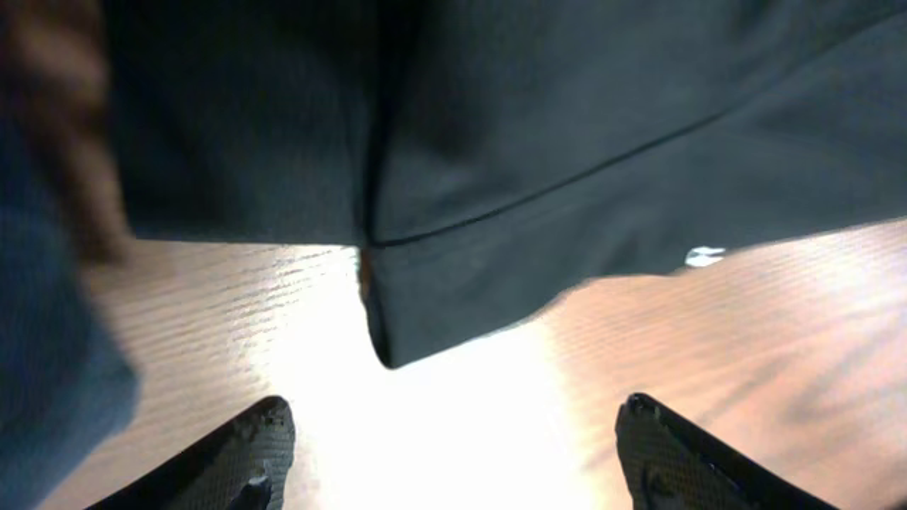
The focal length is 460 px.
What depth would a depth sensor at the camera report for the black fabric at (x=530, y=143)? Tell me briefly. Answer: 14.5 centimeters, roughly.
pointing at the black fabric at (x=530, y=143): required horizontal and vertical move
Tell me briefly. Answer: Approximately 2.4 centimeters right and 4.0 centimeters up.
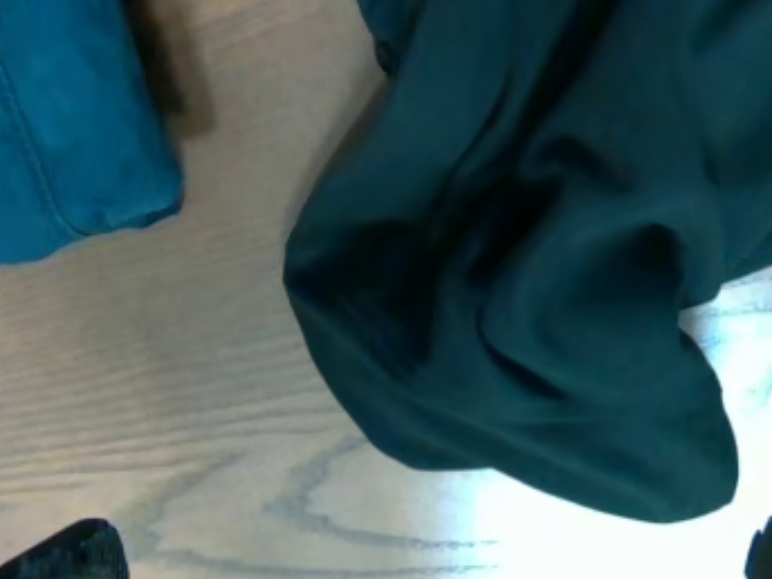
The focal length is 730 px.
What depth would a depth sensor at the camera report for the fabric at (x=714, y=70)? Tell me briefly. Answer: 24.2 centimeters, roughly.
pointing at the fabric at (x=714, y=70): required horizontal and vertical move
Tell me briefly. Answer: Approximately 9.2 centimeters right and 3.3 centimeters up.
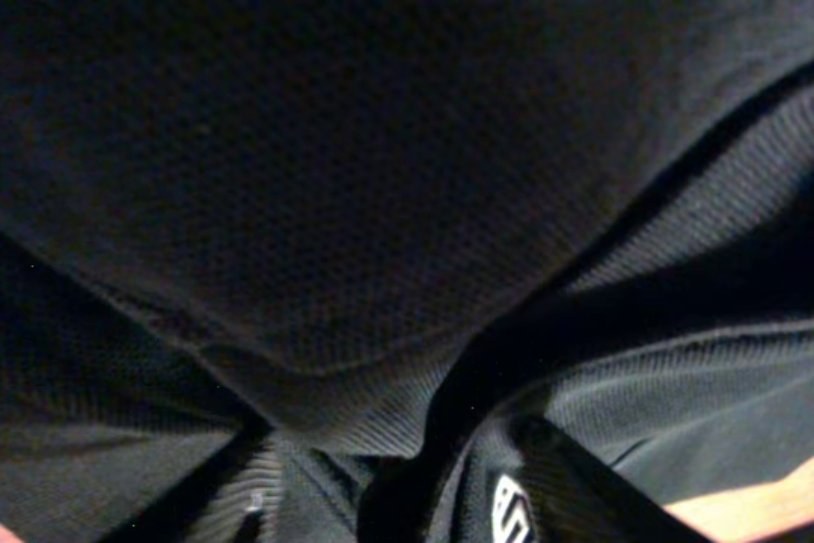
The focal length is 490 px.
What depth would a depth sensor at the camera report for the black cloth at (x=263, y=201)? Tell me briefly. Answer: 6.7 centimeters, roughly.
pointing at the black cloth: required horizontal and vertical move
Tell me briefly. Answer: Approximately 1.8 centimeters left and 5.2 centimeters up.
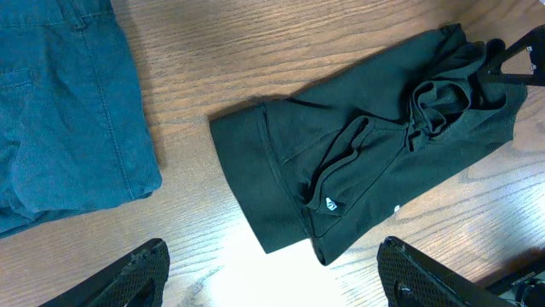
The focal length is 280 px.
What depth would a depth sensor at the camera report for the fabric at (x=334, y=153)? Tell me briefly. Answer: 37.1 centimeters, roughly.
